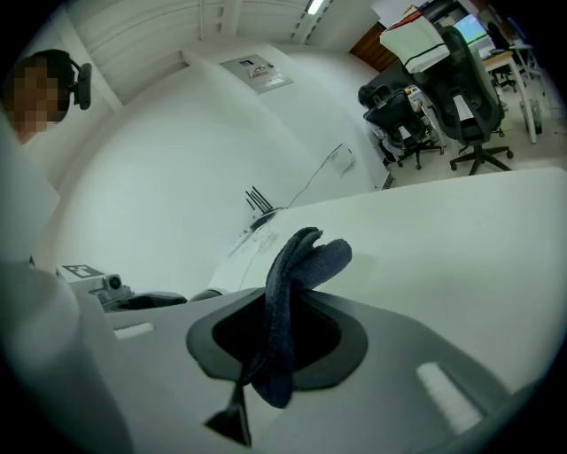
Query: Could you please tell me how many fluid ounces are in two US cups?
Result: 16 US fluid ounces
Query: How far does the point at (x=315, y=122) lie from the point of view of this shot? I need it in cm. Number only.
Result: 100.8
Query: Could you estimate how far the point @ (x=291, y=285) is from the camera? I need it in cm. Number only.
Result: 8.8
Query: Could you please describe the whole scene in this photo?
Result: This is a tilted, wide-angle view of an indoor workspace with white walls and a pale tabletop. A dark, soft-looking item is held at the gripper in the foreground, and office chairs and a desk with a lit screen are at the upper right. Part of a person with a blurred face is visible at the upper left.
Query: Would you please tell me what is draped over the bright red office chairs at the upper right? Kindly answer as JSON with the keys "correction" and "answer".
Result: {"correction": "The office chairs are black, not bright red.", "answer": "A pale item with some red at its edge appears to be over the back of one chair."}
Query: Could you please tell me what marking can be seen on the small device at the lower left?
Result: It has a black-and-white marking that looks like a printed square tag.
Query: Is the point at (x=222, y=151) nearer than 200 cm to the camera or not? True or false?
Result: True.
